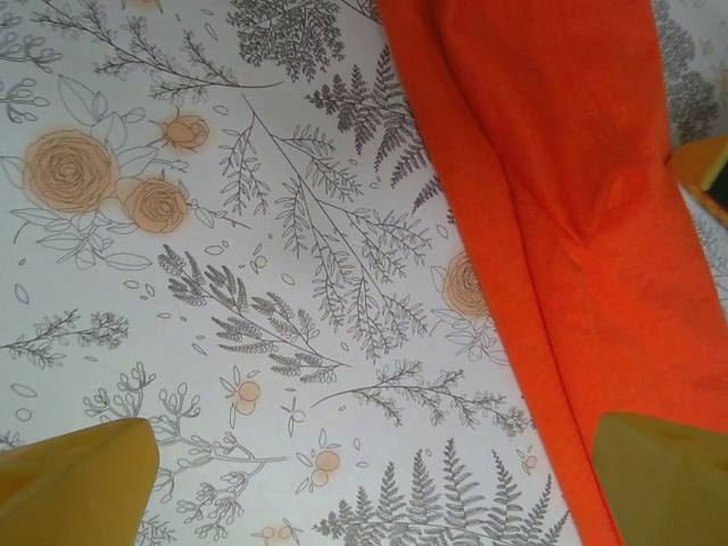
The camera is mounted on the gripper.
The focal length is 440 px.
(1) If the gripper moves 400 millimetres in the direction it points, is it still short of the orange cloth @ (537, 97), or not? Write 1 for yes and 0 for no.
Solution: 0
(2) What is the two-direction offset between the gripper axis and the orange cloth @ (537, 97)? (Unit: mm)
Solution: Right: 92 millimetres, then up: 53 millimetres.
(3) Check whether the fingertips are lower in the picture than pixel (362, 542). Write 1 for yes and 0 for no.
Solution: 0.
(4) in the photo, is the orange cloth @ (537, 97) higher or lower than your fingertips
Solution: Higher.
